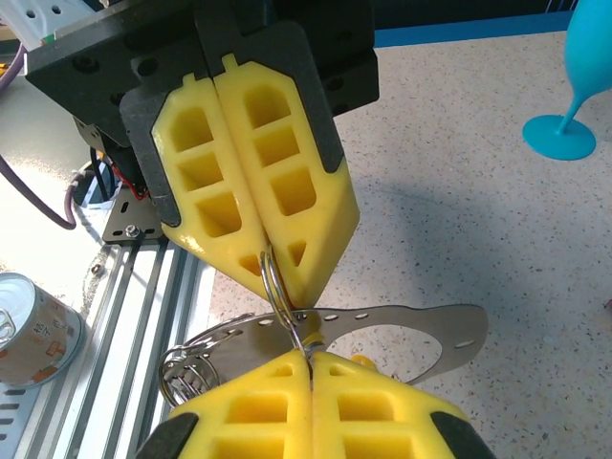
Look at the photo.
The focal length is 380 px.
**Question:** Is the can located at x=29, y=330 further back in the scene than point x=2, y=196?
[1] No
[2] Yes
**Answer:** [1] No

**Question:** Is point x=190, y=134 further back in the scene than point x=557, y=167?
[1] Yes
[2] No
**Answer:** [2] No

**Question:** Is point x=103, y=106 further back in the scene than point x=74, y=182?
[1] Yes
[2] No
**Answer:** [2] No

**Question:** Is point x=225, y=166 further back in the scene than point x=540, y=58?
[1] No
[2] Yes
**Answer:** [1] No

**Question:** So how far is point x=557, y=167 from the can located at x=29, y=330?
[1] 26 cm
[2] 7 cm
[3] 13 cm
[4] 51 cm
**Answer:** [4] 51 cm

**Question:** I'm wondering how far point x=225, y=166 is from point x=2, y=196.
[1] 51 cm
[2] 110 cm
**Answer:** [1] 51 cm

